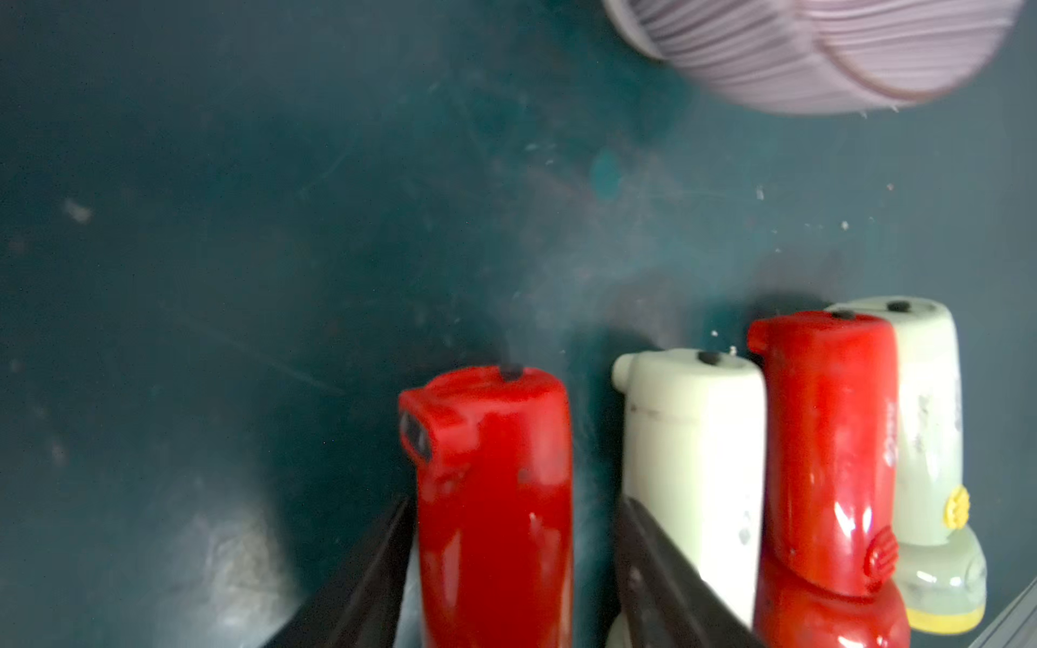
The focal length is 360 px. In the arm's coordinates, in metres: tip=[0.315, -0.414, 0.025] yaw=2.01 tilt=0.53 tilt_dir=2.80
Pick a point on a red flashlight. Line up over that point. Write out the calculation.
Red flashlight: at (484, 424)
Going straight down, the gripper lands at: (513, 518)
Offset right in the picture ≈ -0.013 m
Offset up in the picture ≈ 0.033 m
Picture right, in the arm's axes = (cos(yaw), sin(yaw)) = (cos(2.01), sin(2.01)) = (-0.425, 0.905)
Picture up, in the arm's axes = (-sin(yaw), cos(yaw)) = (-0.905, -0.425)
Move = offset right * picture right + offset up * picture up = -0.013 * (-0.425, 0.905) + 0.033 * (-0.905, -0.425) = (-0.024, -0.026) m
New position = tip + move = (0.315, -0.414) + (-0.024, -0.026) = (0.291, -0.440) m
Distance to move = sqrt((-0.024)^2 + (-0.026)^2) = 0.035 m
Lined up to begin with (within 0.02 m)? 0.035 >= 0.02, so no
